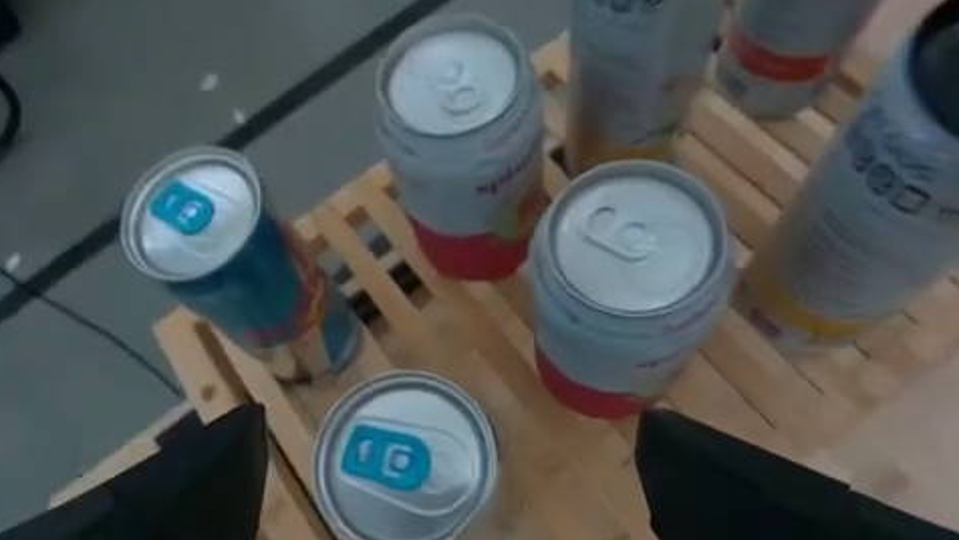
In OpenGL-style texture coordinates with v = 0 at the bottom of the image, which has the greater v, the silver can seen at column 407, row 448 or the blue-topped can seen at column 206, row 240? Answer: the blue-topped can
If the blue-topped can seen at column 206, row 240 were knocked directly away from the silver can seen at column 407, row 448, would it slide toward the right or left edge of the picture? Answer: left
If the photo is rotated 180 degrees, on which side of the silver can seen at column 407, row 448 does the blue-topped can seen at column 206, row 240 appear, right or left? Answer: right
